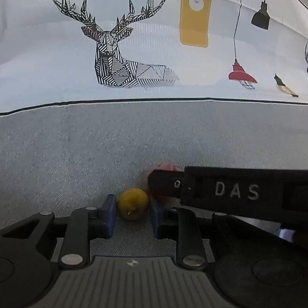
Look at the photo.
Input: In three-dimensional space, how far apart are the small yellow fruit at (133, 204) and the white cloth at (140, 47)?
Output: 258 millimetres
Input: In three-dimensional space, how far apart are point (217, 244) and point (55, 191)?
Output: 141 millimetres
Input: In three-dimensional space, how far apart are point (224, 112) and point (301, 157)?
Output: 158 millimetres
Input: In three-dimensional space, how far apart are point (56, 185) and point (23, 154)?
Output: 50 millimetres
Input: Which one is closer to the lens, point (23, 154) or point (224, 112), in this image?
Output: point (23, 154)
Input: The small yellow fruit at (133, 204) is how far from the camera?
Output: 152 millimetres
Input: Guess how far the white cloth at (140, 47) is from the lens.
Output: 301 millimetres
